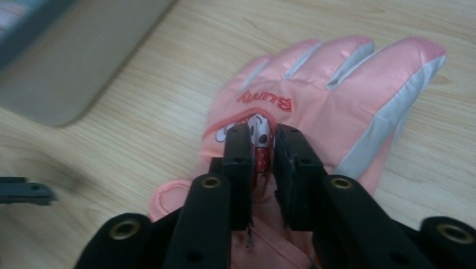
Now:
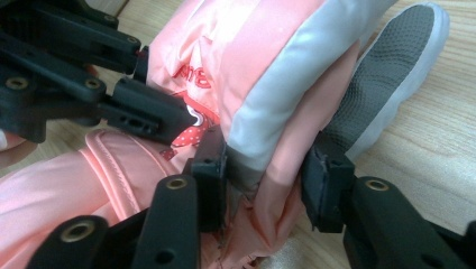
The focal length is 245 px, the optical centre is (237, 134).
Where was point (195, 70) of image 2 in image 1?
moved
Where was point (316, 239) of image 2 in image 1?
hidden
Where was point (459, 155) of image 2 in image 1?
[425, 181]
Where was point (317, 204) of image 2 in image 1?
on the gripper
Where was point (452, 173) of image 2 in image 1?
[424, 193]
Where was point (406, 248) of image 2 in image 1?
on the gripper
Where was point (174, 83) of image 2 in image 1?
moved
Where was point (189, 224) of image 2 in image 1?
on the gripper
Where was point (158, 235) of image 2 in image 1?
on the gripper
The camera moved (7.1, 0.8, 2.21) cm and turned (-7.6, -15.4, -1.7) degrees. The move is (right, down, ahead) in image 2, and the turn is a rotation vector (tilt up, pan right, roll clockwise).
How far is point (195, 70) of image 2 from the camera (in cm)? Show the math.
In image 1: it moved, so can't triangulate
Depth by eye ≈ 9.4 cm
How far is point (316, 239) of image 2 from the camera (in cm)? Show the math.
In image 1: hidden, so can't triangulate
Depth by eye ≈ 11.8 cm
